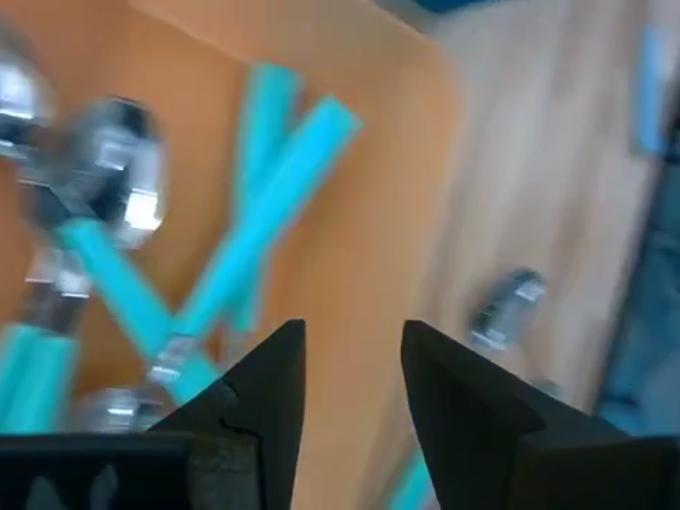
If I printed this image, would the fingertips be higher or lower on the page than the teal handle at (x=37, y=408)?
Higher.

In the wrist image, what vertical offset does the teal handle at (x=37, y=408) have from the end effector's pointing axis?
Down: 4.4 centimeters.

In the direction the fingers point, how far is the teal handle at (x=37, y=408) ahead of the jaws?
3.0 centimeters.

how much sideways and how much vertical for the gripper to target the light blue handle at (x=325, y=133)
Left: 0.6 centimeters, up: 3.9 centimeters.

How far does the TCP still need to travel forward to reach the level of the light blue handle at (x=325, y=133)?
10.4 centimeters.

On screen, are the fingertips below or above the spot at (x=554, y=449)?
Above.

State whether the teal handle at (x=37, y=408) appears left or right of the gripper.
Left.

